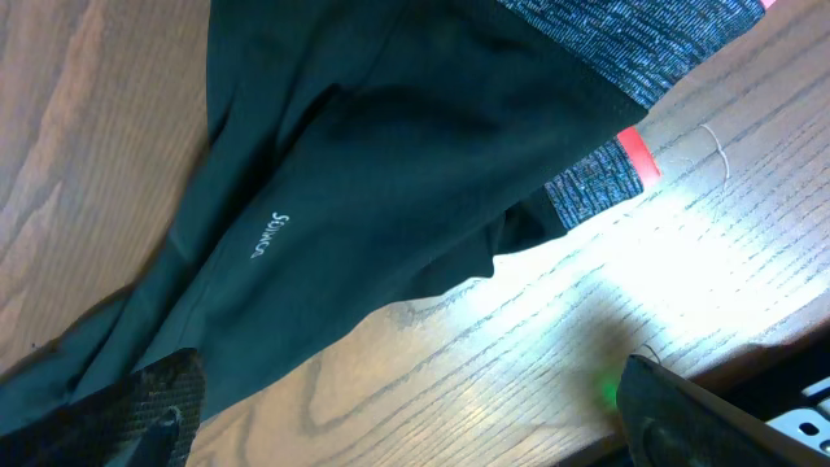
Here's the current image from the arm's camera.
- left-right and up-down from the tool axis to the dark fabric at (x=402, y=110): 5 mm left, then 41 mm up
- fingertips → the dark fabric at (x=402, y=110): 133 mm
